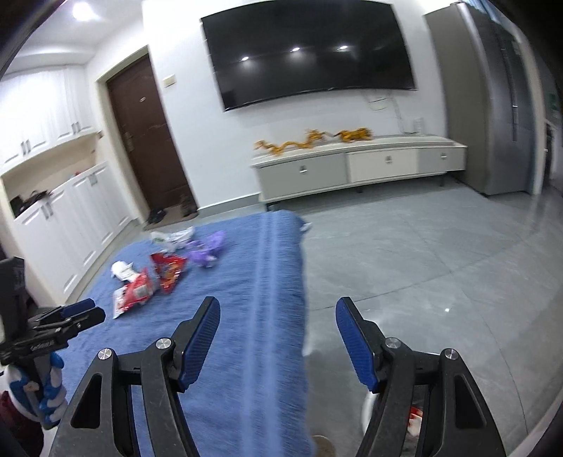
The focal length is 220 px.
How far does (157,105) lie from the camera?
5.687 ft

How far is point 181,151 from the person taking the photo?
5.035 feet

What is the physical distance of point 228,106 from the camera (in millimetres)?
1283

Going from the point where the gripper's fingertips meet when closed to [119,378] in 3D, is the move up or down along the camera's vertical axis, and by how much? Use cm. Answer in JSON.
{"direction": "down", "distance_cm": 1.8}

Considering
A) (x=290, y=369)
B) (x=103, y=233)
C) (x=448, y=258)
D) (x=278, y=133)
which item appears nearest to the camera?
(x=290, y=369)

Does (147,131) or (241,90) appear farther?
(147,131)

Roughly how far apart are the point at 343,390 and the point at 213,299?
25.40 inches

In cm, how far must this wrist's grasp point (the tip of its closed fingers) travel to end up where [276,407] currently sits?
14.4

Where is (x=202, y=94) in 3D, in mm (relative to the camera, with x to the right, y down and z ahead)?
(-564, -1135, 1272)

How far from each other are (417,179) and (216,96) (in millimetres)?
1841

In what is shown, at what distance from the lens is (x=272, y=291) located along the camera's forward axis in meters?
0.324

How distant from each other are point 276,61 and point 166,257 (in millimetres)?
1487

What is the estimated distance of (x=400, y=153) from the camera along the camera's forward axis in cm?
129.0

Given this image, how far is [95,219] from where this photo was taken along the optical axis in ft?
5.392

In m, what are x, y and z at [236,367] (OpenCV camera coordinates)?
(-0.050, 0.149, 0.231)

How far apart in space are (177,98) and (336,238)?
1565mm

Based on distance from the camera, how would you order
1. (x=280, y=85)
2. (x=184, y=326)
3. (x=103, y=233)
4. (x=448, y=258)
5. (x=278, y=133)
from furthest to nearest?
1. (x=103, y=233)
2. (x=278, y=133)
3. (x=280, y=85)
4. (x=448, y=258)
5. (x=184, y=326)

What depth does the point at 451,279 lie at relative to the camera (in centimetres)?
74.2

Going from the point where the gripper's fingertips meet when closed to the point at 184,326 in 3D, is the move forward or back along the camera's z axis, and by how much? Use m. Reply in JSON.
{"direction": "back", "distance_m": 0.040}

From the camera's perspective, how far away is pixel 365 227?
3.972 ft

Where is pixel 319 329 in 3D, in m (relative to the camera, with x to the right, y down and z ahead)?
(0.155, 0.315, 0.753)

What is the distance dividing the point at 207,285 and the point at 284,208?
4.339 feet

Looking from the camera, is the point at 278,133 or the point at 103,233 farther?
the point at 103,233

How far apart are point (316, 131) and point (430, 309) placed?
4.347ft

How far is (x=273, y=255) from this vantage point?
397mm

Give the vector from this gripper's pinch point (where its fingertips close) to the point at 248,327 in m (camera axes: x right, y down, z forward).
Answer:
(-0.040, 0.075, 0.150)

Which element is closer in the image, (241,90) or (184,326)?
(184,326)
